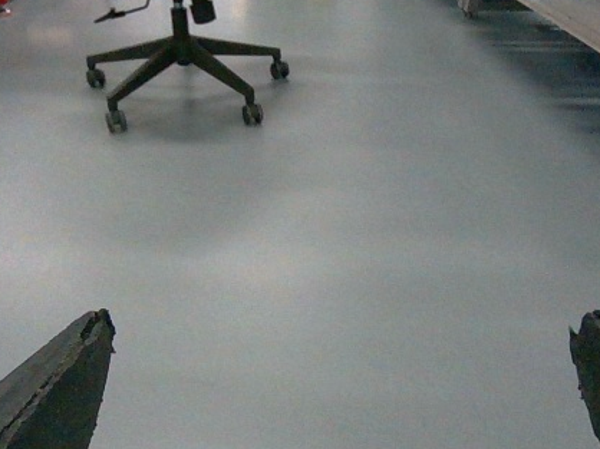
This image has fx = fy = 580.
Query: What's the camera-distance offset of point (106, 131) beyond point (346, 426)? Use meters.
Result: around 0.75m
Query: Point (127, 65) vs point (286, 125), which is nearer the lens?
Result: point (286, 125)
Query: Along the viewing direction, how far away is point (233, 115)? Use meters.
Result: around 1.62m
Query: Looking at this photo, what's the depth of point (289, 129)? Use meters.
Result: around 1.54m
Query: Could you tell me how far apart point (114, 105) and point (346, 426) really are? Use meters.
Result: around 1.09m
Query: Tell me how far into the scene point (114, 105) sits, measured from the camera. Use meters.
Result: around 1.50m
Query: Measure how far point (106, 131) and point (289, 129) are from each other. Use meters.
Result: around 0.49m
